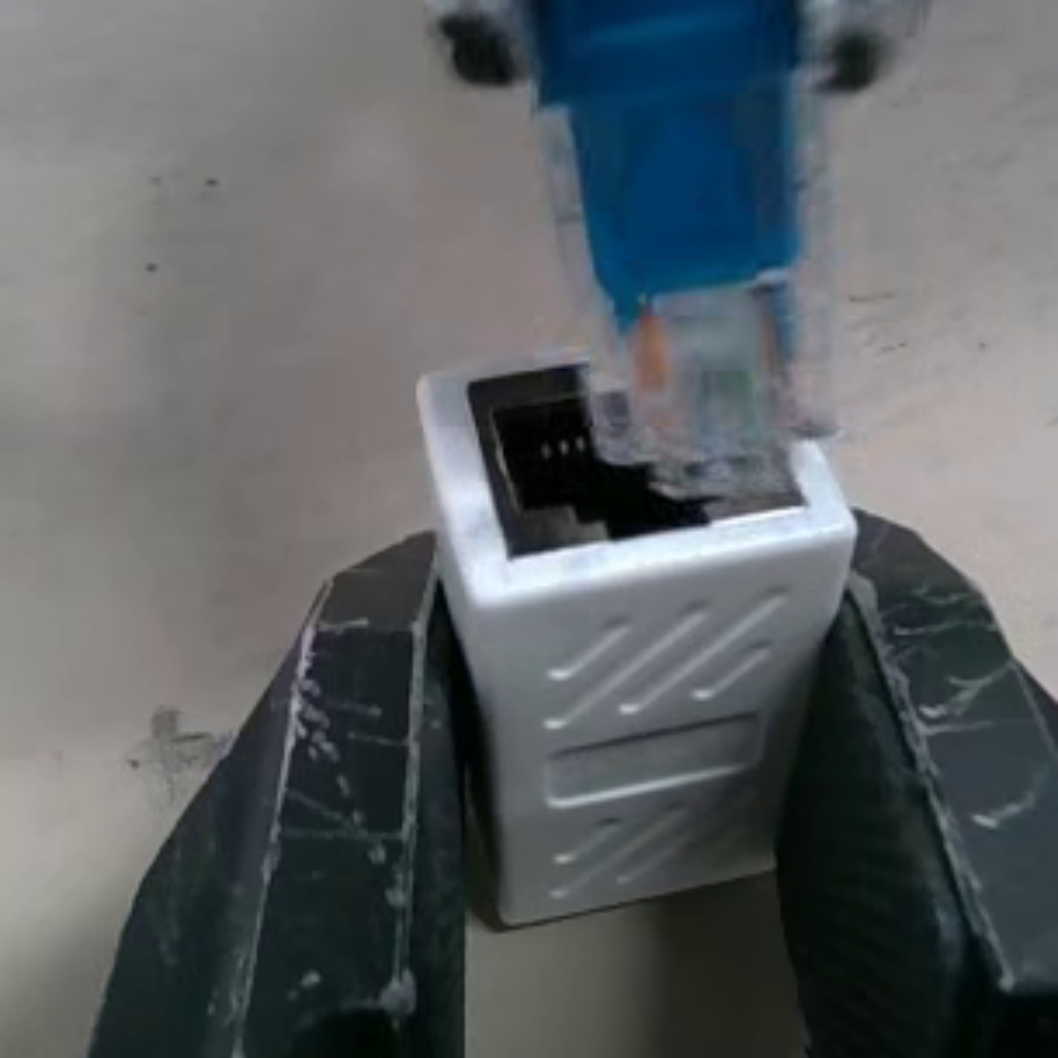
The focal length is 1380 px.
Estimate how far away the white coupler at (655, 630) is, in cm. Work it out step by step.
Physical size ≈ 2.0 cm
Edge pixels: (461, 653), (837, 609)
Size in pixels = √((837 - 461)² + (653 - 609)²) = 379 px
Distance from the camera = focal length · physical size / size in pixels = 1380 · 2.0 / 379 = 7.3 cm
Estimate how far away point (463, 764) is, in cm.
8.3
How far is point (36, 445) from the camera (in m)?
0.113
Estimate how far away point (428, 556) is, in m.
0.084
